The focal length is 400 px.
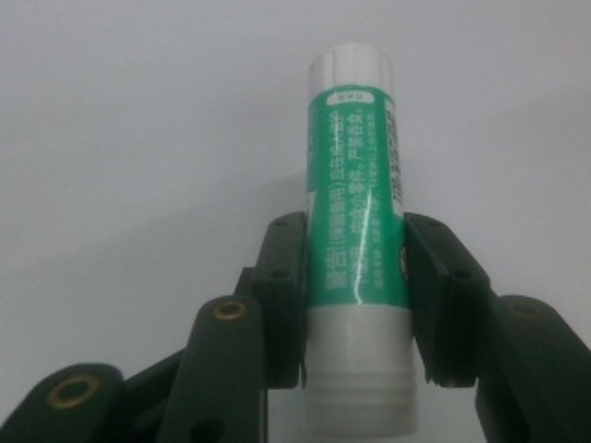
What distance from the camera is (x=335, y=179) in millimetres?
88

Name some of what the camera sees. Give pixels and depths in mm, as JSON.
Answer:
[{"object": "green label", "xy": [353, 231], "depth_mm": 84}]

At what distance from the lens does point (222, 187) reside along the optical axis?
5.98 inches

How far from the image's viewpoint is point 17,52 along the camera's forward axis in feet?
0.547

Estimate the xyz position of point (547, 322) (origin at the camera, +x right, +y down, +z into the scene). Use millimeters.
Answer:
(42, 17, 64)

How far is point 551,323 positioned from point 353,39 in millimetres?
164

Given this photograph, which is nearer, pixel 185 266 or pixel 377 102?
pixel 377 102

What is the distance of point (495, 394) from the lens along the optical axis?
0.064m

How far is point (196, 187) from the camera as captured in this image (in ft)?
0.495

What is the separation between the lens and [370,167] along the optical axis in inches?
3.47

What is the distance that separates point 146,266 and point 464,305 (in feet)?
0.343

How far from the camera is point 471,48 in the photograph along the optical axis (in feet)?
0.643

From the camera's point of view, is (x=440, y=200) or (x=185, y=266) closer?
(x=185, y=266)

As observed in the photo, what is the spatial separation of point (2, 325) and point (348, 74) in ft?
0.413

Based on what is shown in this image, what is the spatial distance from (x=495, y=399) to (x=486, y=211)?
0.365ft

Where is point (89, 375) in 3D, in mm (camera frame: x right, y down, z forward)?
(-30, 23, 60)

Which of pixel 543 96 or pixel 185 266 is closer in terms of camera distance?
pixel 185 266

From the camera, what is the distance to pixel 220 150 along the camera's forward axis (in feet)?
0.519
